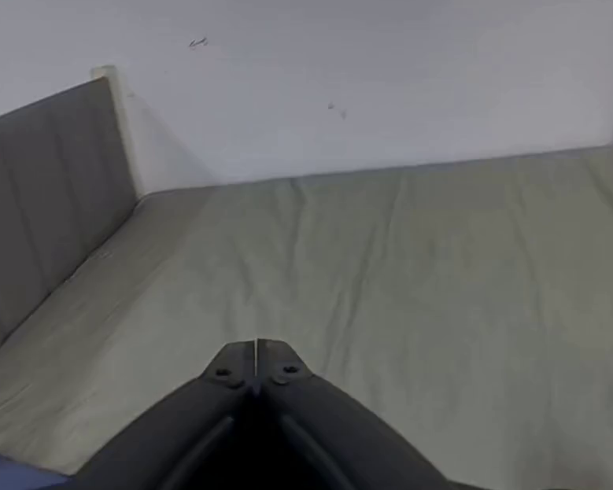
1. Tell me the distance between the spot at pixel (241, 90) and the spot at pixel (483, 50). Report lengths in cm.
They're about 63.8 centimeters apart.
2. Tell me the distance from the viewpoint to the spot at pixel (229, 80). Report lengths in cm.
Maybe 108.8 centimeters.
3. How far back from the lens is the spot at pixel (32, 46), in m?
Estimated at 1.055 meters.
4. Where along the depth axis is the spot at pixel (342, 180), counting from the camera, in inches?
44.2 inches.
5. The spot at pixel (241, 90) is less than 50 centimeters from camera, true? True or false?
false
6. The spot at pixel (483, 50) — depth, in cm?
Depth: 100.8 centimeters.
